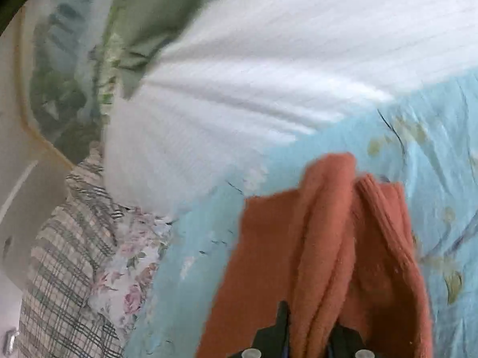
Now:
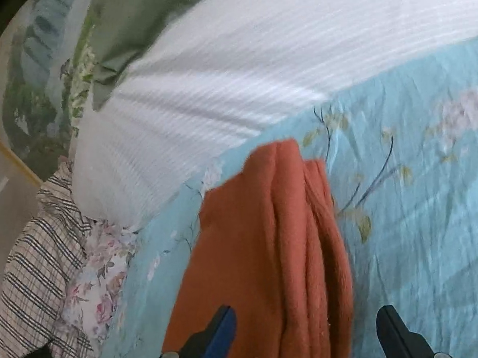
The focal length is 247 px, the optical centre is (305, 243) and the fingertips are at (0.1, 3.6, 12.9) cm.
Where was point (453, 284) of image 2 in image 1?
out of view
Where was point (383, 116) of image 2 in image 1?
[469, 136]
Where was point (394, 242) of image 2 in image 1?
out of view
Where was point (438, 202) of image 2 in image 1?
out of view
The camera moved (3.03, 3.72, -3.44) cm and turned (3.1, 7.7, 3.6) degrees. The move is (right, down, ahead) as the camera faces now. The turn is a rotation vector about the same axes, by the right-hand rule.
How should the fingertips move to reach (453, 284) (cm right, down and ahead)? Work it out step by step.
In image 1: out of view, so can't triangulate
Depth by eye: about 11.1 cm
Right of the camera: about 7.7 cm
Down from the camera: about 2.1 cm
From the fingertips = (right, down, depth) - fingertips = (7.7, 2.1, 11.1) - (0.1, 3.6, 12.9) = (7.6, -1.5, -1.8) cm
If I closed now, would that point be between the fingertips? no
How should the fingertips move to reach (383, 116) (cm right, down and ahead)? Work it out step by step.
In image 1: (469, 136)
Lens distortion: too large to triangulate
Depth by eye: about 20.7 cm
Right of the camera: about 7.5 cm
Down from the camera: about -12.3 cm
From the fingertips = (right, down, depth) - fingertips = (7.5, -12.3, 20.7) - (0.1, 3.6, 12.9) = (7.4, -15.9, 7.8) cm
If I closed now, would that point be between the fingertips? no
